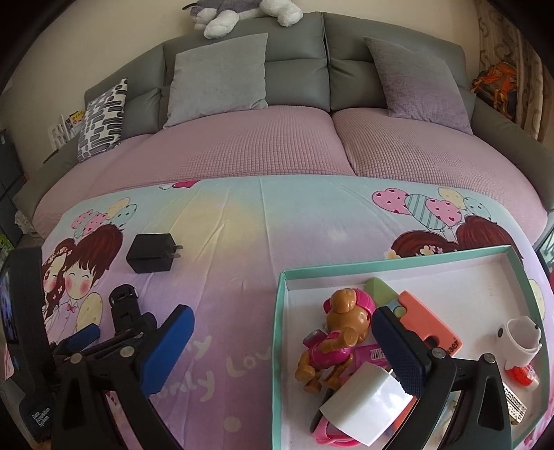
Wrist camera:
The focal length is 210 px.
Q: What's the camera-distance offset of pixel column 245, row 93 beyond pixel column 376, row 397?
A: 0.507m more distance.
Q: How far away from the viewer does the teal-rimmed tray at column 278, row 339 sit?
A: Depth: 0.141m.
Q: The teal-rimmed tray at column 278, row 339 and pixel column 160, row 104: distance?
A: Just about 1.128m.
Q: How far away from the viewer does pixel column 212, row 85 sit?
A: That's 0.567m.
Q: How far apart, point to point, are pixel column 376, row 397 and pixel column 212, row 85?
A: Around 0.857m, point to point.
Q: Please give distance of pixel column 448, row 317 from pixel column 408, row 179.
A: About 0.293m apart.
